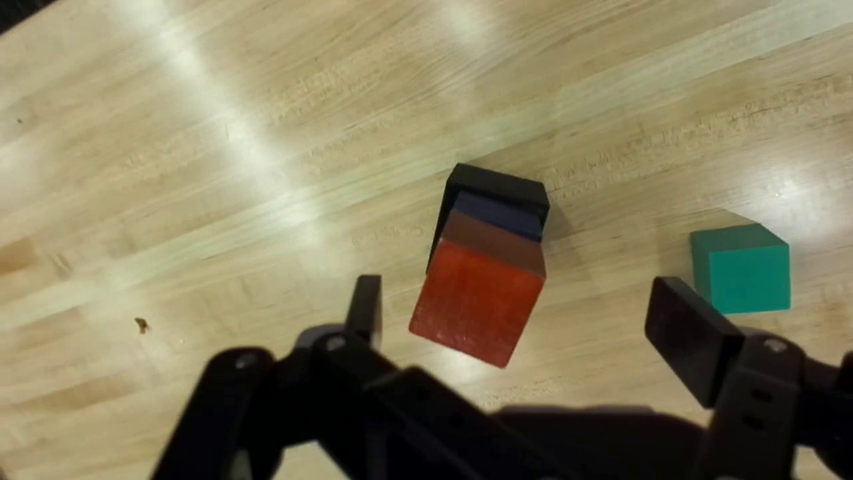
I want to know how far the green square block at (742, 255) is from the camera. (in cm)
The green square block at (742, 255) sits 30.6 cm from the camera.
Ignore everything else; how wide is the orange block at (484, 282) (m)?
Width-wise, the orange block at (484, 282) comes in at 0.048 m.
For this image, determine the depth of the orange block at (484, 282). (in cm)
Measured from the camera, the orange block at (484, 282) is 21.4 cm away.
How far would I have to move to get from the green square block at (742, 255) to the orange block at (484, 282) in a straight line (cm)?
distance from the green square block at (742, 255) to the orange block at (484, 282) is roughly 19.6 cm
